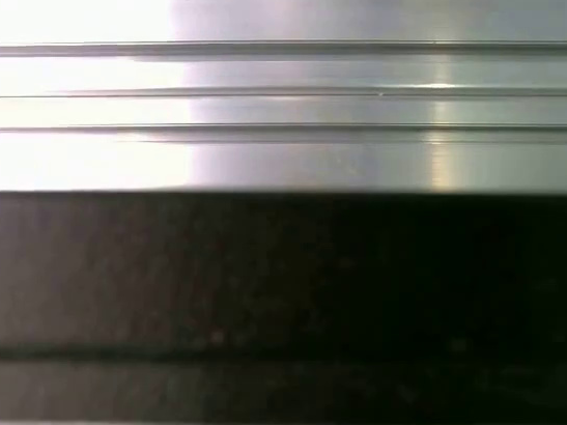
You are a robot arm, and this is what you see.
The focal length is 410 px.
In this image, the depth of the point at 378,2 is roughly 7.5 inches.
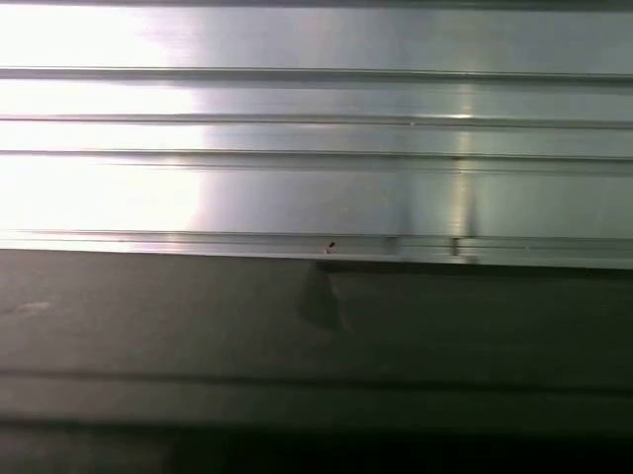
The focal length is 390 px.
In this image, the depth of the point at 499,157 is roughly 8.3 inches.
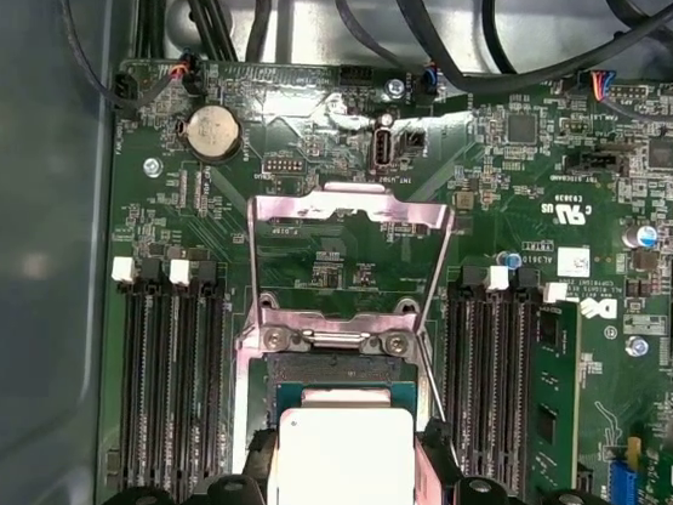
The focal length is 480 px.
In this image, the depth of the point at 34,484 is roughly 5.7 inches.
